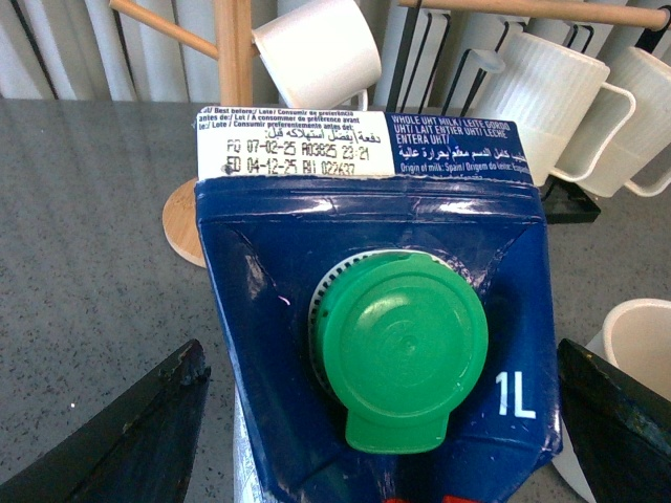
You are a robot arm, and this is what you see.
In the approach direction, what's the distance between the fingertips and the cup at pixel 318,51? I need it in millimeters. 212
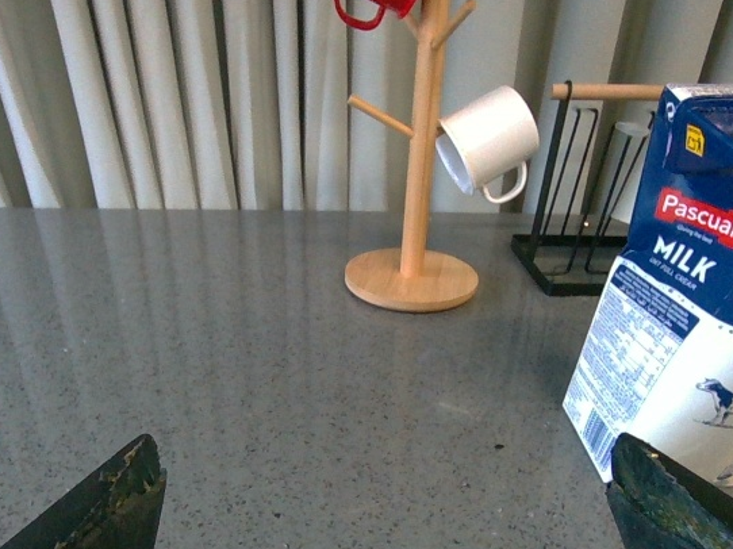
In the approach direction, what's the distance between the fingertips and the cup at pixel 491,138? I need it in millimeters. 383
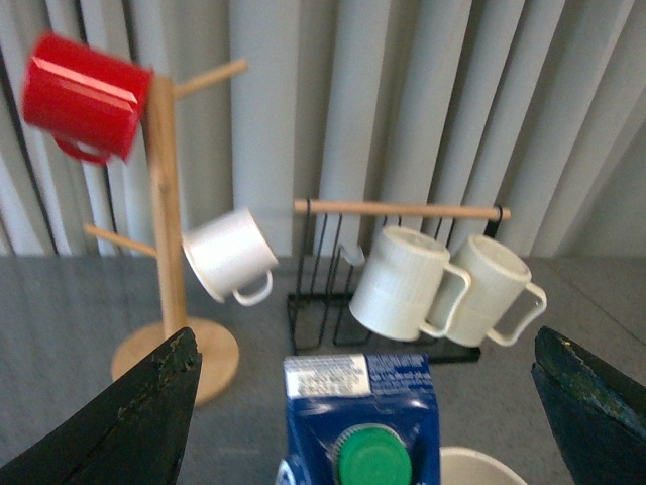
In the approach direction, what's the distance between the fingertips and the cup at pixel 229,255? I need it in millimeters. 234
